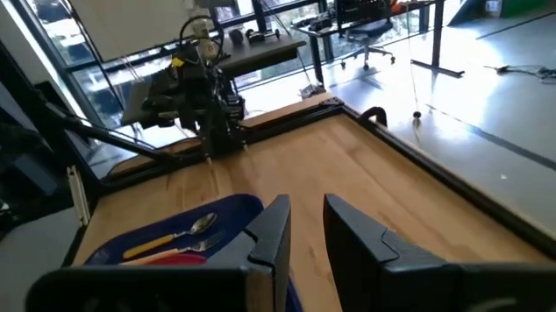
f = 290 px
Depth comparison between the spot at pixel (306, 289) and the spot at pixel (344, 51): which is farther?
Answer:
the spot at pixel (344, 51)
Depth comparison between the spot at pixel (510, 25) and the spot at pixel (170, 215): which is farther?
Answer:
the spot at pixel (510, 25)
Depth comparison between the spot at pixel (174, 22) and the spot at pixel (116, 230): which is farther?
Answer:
the spot at pixel (174, 22)
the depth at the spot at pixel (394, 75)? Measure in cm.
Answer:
328 cm
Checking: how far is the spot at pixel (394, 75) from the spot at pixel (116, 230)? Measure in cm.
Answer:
334 cm
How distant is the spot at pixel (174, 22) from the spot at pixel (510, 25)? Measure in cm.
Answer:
421 cm
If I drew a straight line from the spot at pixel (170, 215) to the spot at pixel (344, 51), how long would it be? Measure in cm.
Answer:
375 cm
